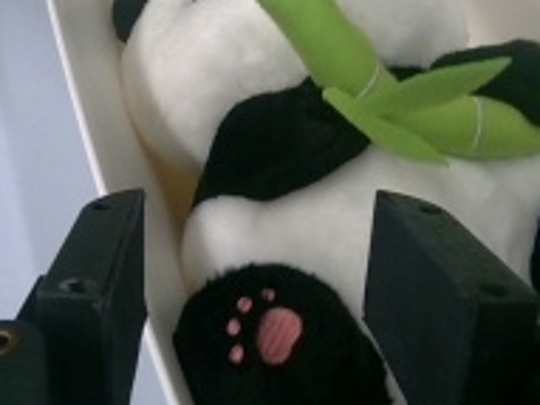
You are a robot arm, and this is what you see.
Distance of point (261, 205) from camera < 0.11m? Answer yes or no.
no
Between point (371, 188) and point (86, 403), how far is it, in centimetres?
12.9cm
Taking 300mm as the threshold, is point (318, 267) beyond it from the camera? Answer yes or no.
no
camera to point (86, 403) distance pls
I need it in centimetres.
7.3cm
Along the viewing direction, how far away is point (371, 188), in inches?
7.4in
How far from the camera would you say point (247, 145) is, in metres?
0.191m
